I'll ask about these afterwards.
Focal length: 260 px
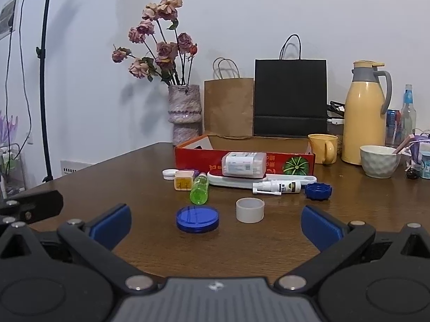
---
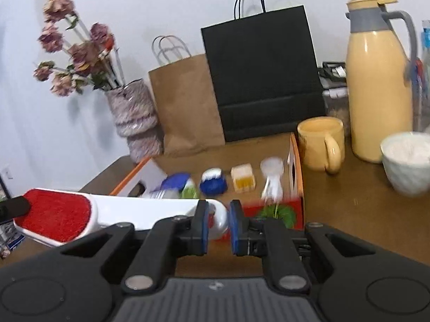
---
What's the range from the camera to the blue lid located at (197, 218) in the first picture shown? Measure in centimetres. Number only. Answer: 37.7
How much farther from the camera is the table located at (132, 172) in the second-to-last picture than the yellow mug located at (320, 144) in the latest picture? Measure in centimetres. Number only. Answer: 20.3
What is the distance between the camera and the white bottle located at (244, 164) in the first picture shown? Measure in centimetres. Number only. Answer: 50.6
